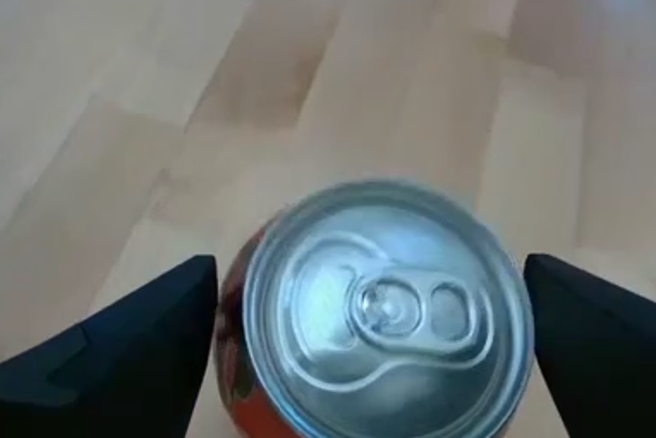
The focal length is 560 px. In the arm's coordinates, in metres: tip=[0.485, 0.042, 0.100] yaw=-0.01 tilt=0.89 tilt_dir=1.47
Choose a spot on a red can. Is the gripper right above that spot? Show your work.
Red can: at (380, 316)
Going straight down, the gripper lands at: (363, 277)
Offset right in the image ≈ 0.000 m
Offset up in the image ≈ -0.011 m
Image right, in the arm's axes = (cos(yaw), sin(yaw)) = (cos(-0.01), sin(-0.01)) = (1.000, -0.010)
Image up, in the arm's axes = (-sin(yaw), cos(yaw)) = (0.010, 1.000)
Move = offset right * image right + offset up * image up = 0.000 * (1.000, -0.010) + (-0.011) * (0.010, 1.000) = (0.000, -0.011) m
Goal = tip + move = (0.485, 0.042) + (0.000, -0.011) = (0.485, 0.031) m
Distance to move = sqrt(0.000^2 + (-0.011)^2) = 0.011 m
Lined up (within 0.02 m)? 0.011 < 0.02, so yes
